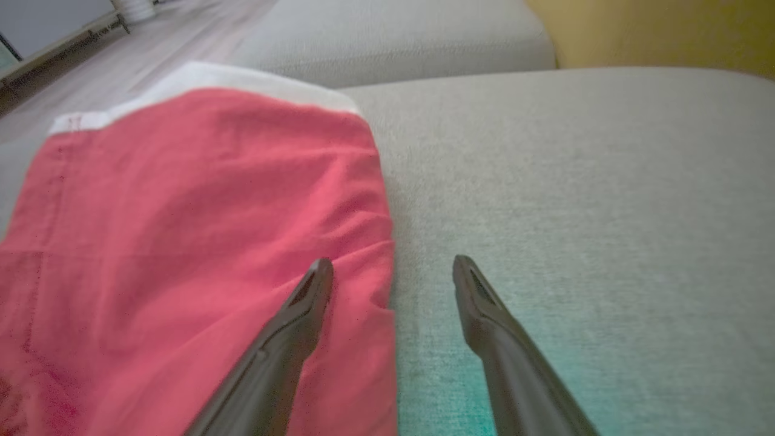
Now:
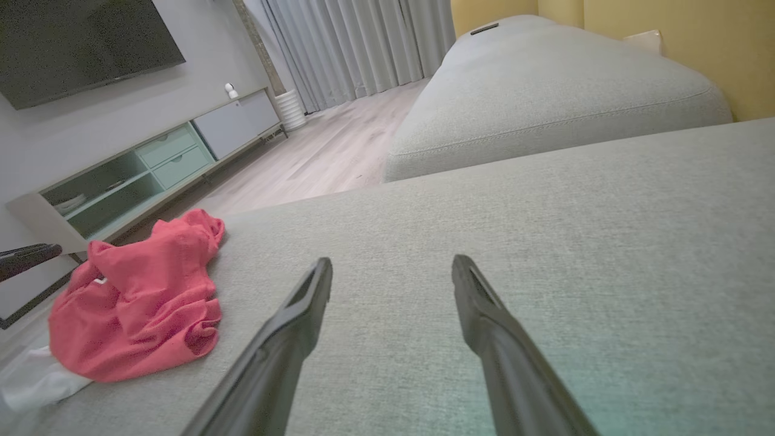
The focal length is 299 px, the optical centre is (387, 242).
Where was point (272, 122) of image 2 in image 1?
[104, 9]
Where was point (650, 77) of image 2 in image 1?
[494, 14]
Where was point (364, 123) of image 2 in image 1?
[232, 24]
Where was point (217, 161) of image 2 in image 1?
[20, 61]
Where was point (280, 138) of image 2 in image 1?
[119, 33]
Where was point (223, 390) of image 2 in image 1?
on the gripper
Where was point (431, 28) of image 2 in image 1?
out of view
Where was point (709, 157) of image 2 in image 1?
[489, 103]
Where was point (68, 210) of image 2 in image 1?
out of view
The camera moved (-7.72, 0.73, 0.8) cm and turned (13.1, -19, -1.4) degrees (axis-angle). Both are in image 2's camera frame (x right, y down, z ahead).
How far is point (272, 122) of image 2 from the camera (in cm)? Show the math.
Match in image 1: (104, 9)
Lens distortion: too large to triangulate
Estimated depth ≈ 284.3 cm
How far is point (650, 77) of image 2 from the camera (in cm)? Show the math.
Match in image 1: (494, 14)
Lens distortion: too large to triangulate
Estimated depth ≈ 44.5 cm
